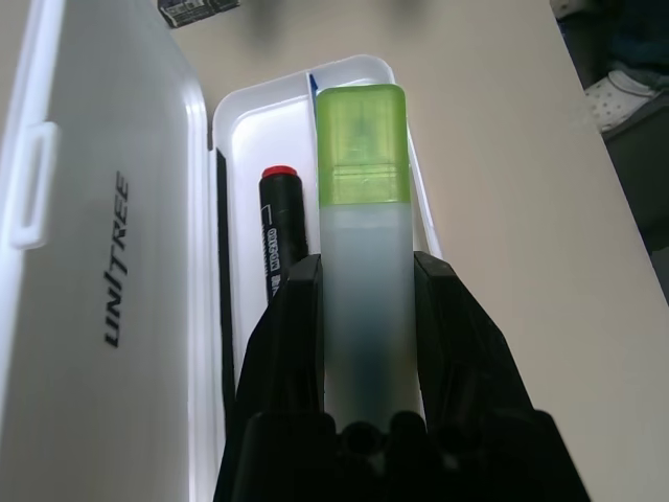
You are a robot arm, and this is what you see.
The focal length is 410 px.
**How wide is the green cap, for grasping purposes (centimeters)?**
2.4

**Which object lies further away from the lens, the green cap or the black barrel?**
black barrel

